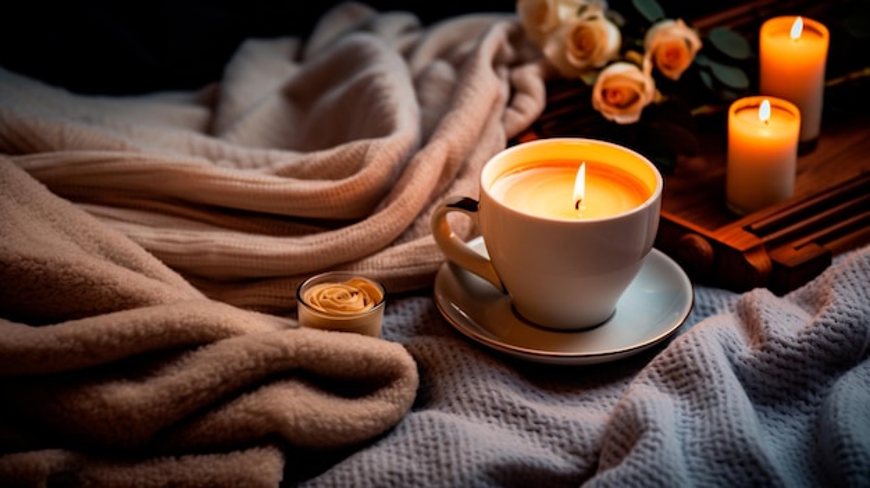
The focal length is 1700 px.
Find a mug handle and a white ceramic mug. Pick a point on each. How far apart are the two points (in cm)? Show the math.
Mug handle: pixel (457, 244), depth ≈ 96.8 cm
White ceramic mug: pixel (559, 227), depth ≈ 88.1 cm
Difference across the image ≈ 5.2 cm
Depth difference = 96.8 − 88.1 = 8.7 cm
Distance = √(difference across the image² + depth difference²) = √(5.2² + 8.7²) = 10.1 cm
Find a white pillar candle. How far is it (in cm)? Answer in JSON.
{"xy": [795, 67], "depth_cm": 111.0}
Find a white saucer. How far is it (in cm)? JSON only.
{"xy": [569, 346], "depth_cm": 92.3}
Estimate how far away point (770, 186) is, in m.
1.051
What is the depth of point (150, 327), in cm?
86.1
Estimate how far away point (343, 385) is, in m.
0.894
